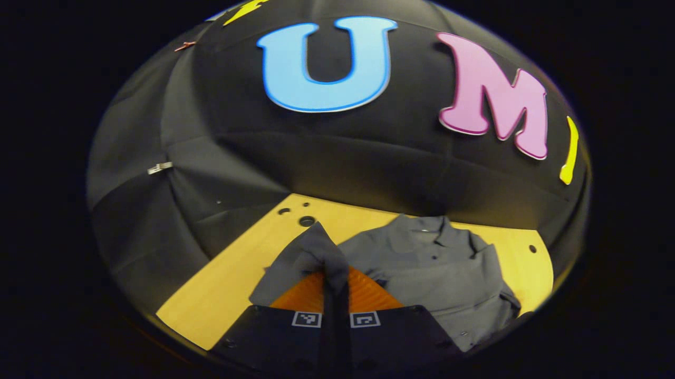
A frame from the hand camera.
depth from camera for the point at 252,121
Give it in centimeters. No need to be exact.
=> Approximately 41 cm
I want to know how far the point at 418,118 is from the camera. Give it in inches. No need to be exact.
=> Approximately 11 in
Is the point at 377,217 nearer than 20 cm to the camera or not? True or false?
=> False
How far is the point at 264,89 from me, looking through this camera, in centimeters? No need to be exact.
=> Approximately 32 cm
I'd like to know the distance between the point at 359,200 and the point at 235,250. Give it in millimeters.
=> Approximately 406 mm
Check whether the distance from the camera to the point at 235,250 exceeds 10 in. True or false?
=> True
